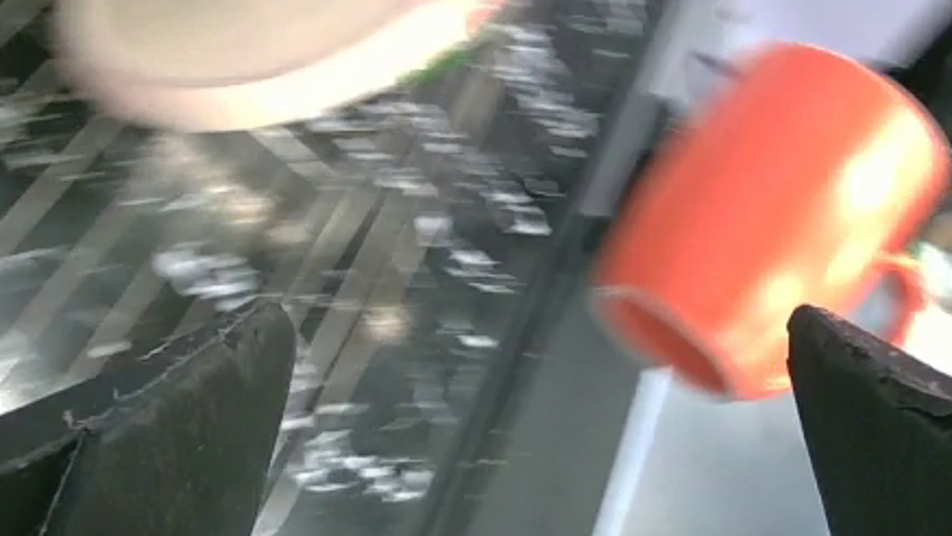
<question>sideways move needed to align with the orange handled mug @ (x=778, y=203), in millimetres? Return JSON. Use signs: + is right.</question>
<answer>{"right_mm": 72}</answer>
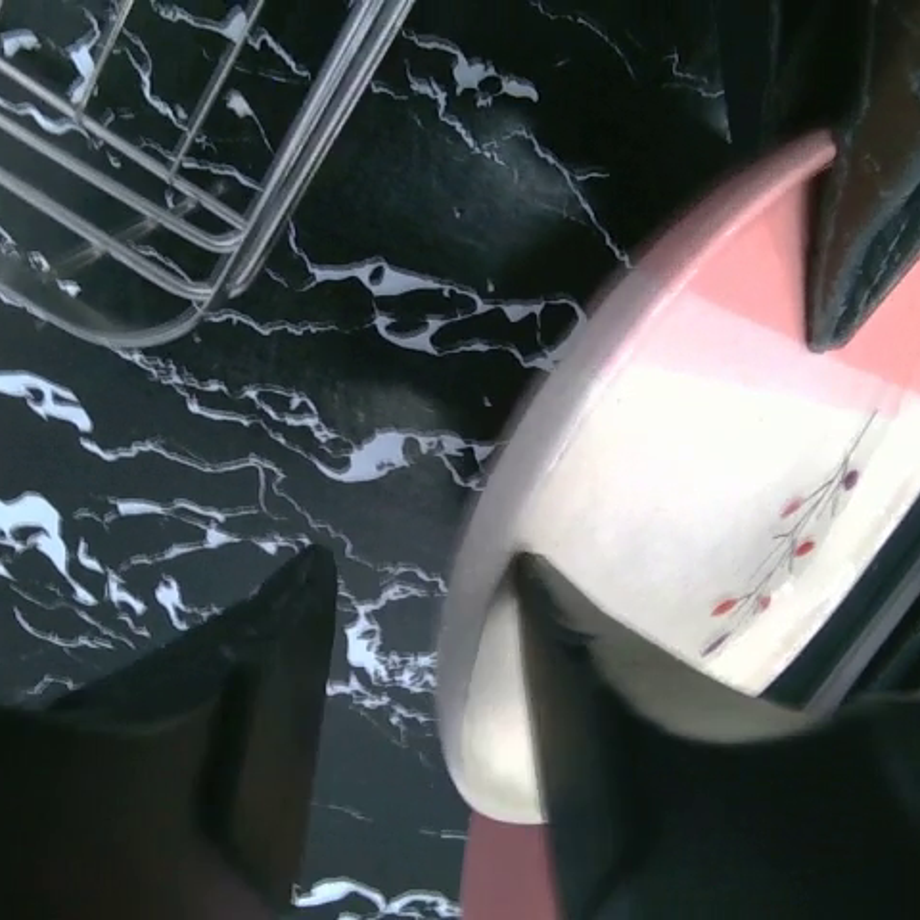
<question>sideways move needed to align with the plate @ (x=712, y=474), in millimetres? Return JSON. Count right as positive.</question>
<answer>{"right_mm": 72}</answer>
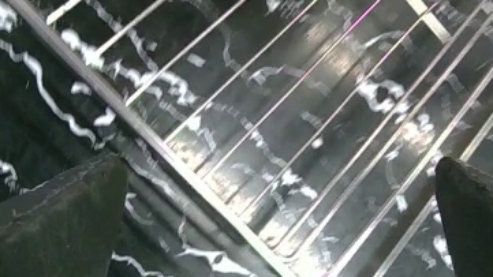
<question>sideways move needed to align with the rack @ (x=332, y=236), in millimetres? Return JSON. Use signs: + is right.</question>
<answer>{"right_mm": 29}</answer>
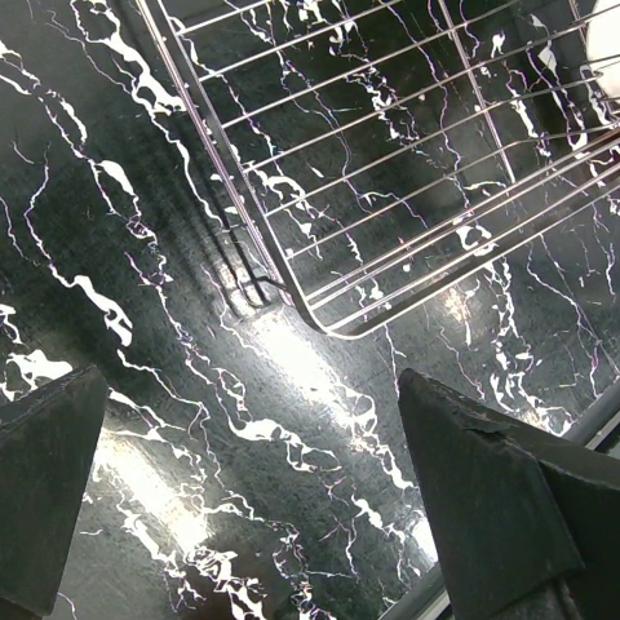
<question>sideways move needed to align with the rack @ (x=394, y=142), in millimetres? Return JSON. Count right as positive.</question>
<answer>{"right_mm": 97}</answer>
